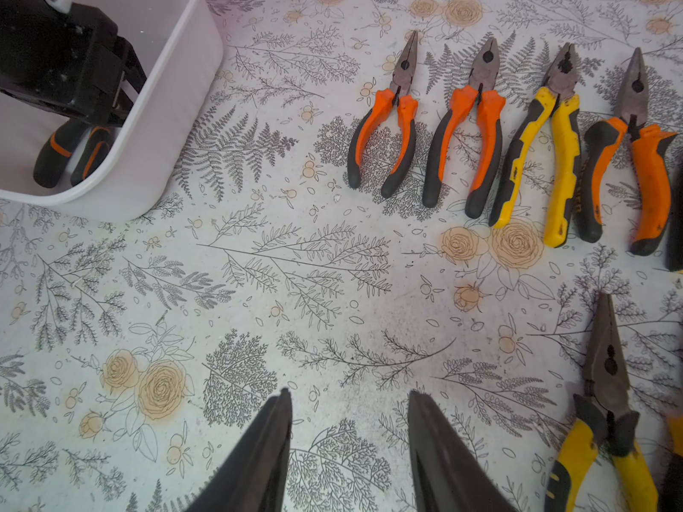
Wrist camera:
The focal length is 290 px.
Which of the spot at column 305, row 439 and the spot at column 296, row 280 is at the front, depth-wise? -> The spot at column 305, row 439
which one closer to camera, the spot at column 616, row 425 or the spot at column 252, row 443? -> The spot at column 252, row 443
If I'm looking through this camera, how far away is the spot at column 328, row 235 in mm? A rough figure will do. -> Roughly 242 mm
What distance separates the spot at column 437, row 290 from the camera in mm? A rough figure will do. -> Roughly 217 mm
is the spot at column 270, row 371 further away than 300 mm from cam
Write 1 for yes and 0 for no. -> 0
